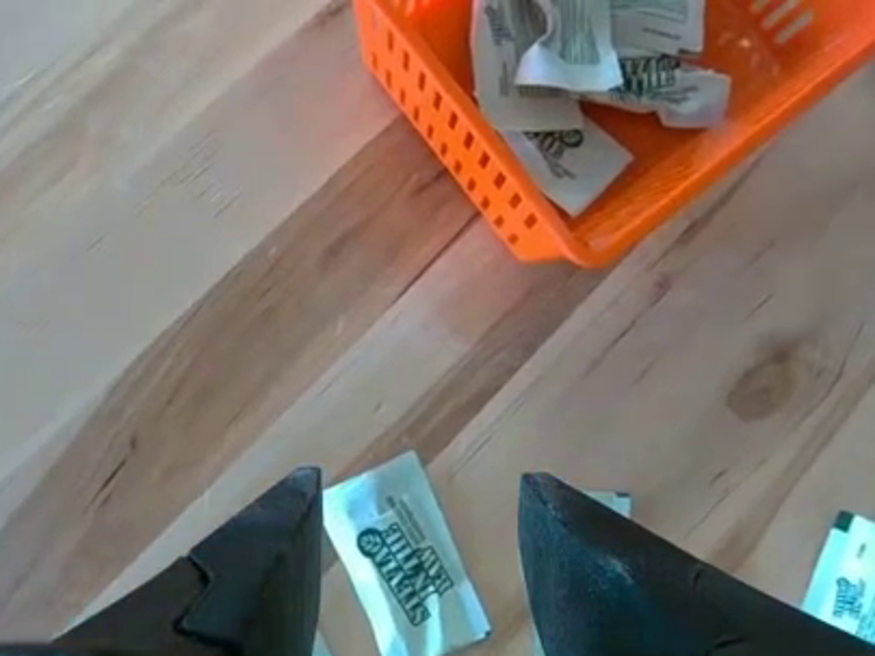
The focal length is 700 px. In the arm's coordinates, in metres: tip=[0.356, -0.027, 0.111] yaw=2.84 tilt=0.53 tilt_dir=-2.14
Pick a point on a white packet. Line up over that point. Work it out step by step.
White packet: at (384, 518)
Where the gripper would land: (346, 508)
Gap right in the picture: about 0.011 m
Gap up in the picture: about -0.003 m
Picture right, in the arm's axes = (cos(yaw), sin(yaw)) = (cos(2.84), sin(2.84)) = (-0.955, 0.297)
Picture up, in the arm's axes = (-sin(yaw), cos(yaw)) = (-0.297, -0.955)
Move = gap right * picture right + gap up * picture up = 0.011 * (-0.955, 0.297) + (-0.003) * (-0.297, -0.955) = (-0.010, 0.006) m
Goal = tip + move = (0.356, -0.027) + (-0.010, 0.006) = (0.346, -0.021) m
Distance to move = sqrt((-0.010)^2 + 0.006^2) = 0.012 m
Lined up already (within 0.02 m)? 0.012 < 0.02, so yes
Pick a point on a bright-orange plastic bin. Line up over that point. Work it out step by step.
Bright-orange plastic bin: at (787, 37)
Where the gripper would land: (346, 508)
Gap right in the picture: about 0.151 m
Gap up in the picture: about 0.161 m
Picture right, in the arm's axes = (cos(yaw), sin(yaw)) = (cos(2.84), sin(2.84)) = (-0.955, 0.297)
Picture up, in the arm's axes = (-sin(yaw), cos(yaw)) = (-0.297, -0.955)
Move = gap right * picture right + gap up * picture up = 0.151 * (-0.955, 0.297) + 0.161 * (-0.297, -0.955) = (-0.192, -0.109) m
Goal = tip + move = (0.356, -0.027) + (-0.192, -0.109) = (0.164, -0.136) m
Distance to move = sqrt((-0.192)^2 + (-0.109)^2) = 0.221 m
Lined up already (within 0.02 m)? 0.221 >= 0.02, so no
